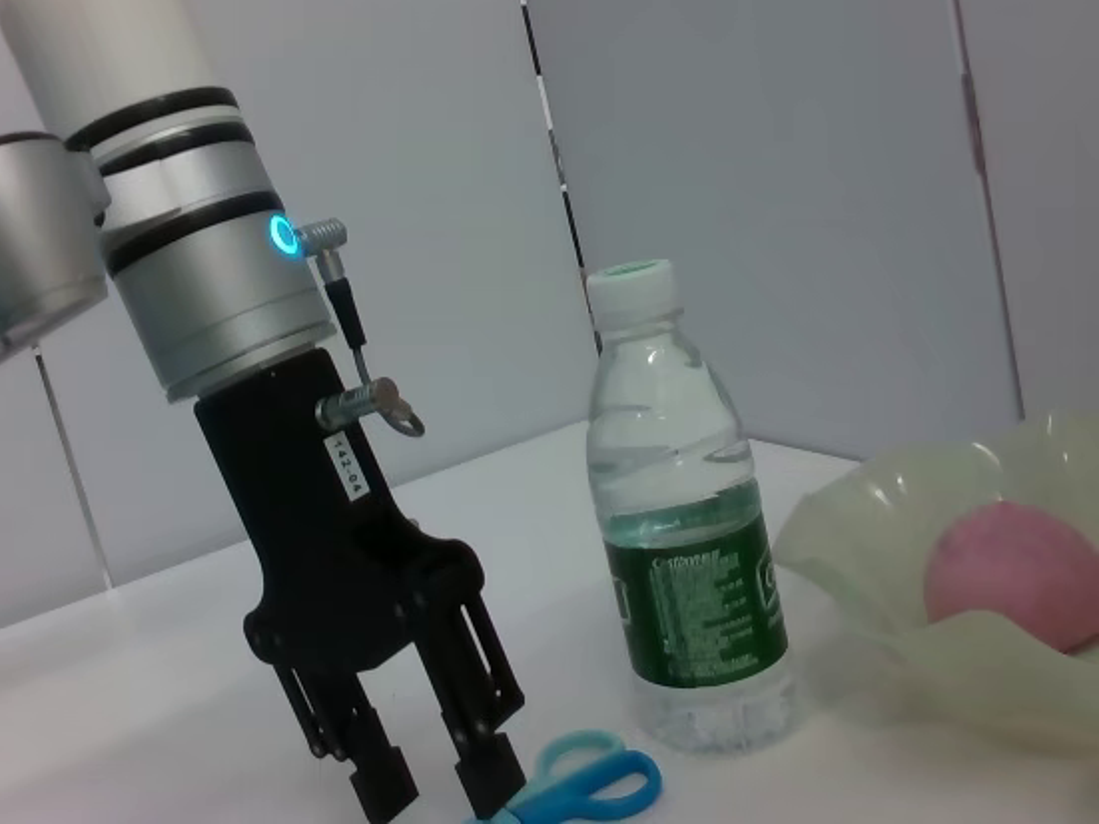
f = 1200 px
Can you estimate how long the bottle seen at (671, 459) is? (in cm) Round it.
I'd guess 18 cm.
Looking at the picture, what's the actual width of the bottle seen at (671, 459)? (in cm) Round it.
6 cm or so.
